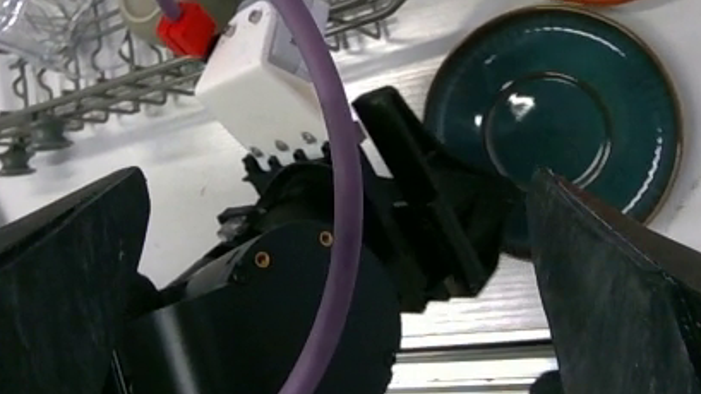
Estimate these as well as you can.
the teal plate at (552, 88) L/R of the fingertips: right
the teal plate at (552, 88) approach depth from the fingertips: 16.8 centimetres
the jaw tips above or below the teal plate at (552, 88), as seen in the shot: below
